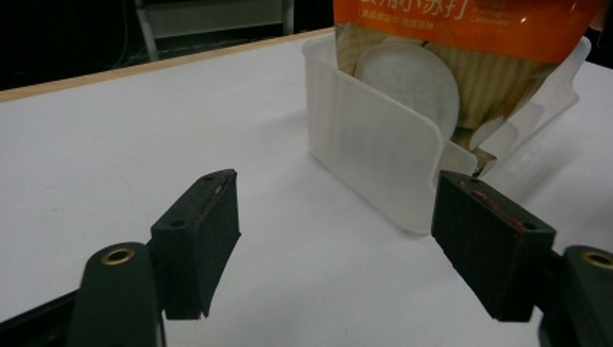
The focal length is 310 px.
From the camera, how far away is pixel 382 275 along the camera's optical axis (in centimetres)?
19.9

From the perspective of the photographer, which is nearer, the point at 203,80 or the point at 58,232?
the point at 58,232

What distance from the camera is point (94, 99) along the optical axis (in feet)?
1.052

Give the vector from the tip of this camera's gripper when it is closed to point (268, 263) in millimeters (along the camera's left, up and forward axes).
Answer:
(34, -50, 86)

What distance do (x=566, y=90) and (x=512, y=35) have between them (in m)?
0.181

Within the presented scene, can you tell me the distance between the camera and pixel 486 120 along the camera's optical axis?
7.64 inches

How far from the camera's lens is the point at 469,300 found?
191 mm

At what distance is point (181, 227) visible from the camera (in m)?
0.066

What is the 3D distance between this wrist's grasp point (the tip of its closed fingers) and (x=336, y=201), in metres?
0.129

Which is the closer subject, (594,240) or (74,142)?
(594,240)

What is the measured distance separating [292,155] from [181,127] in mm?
110

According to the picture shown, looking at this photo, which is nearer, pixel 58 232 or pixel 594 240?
pixel 58 232

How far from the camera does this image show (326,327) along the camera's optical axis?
0.569 feet

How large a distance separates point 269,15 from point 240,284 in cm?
183.5

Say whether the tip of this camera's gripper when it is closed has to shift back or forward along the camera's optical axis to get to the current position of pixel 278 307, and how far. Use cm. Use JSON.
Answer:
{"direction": "forward", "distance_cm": 6.6}

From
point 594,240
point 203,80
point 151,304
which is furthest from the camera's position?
point 203,80

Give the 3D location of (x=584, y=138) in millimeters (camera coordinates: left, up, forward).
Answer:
(-296, 38, 331)

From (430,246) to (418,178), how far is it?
5.8 cm

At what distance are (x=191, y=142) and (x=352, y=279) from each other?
7.20 inches

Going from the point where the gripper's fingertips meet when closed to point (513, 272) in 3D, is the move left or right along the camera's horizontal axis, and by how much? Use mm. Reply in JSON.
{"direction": "right", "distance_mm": 37}

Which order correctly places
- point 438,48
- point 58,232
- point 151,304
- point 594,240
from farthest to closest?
point 594,240
point 58,232
point 438,48
point 151,304

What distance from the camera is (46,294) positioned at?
17.6 centimetres

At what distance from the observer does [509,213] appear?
7.5 cm

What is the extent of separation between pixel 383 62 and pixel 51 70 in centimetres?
173.3

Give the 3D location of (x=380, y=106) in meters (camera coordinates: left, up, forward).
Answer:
(-0.043, 0.040, 0.184)

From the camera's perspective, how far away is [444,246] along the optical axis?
3.86 inches

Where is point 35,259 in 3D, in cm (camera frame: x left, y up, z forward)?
(16.6, -5.2, 19.1)
